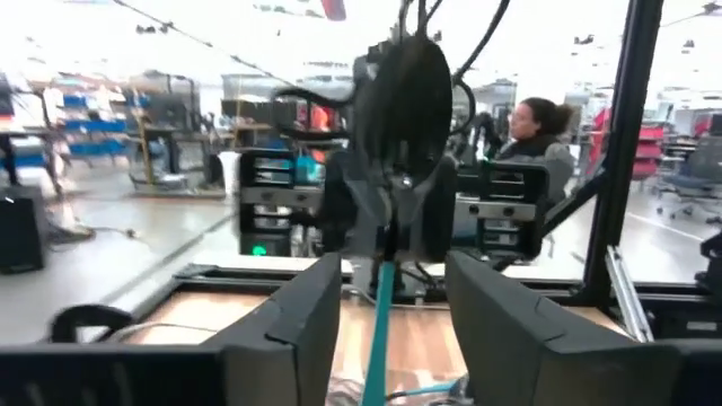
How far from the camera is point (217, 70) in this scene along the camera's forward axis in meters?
5.024

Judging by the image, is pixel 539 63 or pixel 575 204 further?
pixel 539 63

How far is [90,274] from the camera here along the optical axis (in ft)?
8.965

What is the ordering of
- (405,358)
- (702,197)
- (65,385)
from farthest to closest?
(702,197)
(405,358)
(65,385)

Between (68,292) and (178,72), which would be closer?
(68,292)

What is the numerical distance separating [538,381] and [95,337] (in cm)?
59.8

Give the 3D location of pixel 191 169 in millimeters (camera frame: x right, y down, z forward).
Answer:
(-2474, -520, 5232)

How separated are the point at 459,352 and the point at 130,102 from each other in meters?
5.693

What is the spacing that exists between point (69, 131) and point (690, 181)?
8017 millimetres

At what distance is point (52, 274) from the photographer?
8.917 ft

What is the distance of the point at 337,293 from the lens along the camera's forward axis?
9.3 centimetres

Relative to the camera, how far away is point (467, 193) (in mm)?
220

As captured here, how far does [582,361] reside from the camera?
0.166 ft

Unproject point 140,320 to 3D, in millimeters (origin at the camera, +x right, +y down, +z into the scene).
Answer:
(-330, 170, 536)

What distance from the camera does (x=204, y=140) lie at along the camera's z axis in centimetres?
519.6

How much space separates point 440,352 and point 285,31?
5.342 meters

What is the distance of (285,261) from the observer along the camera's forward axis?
2.553ft
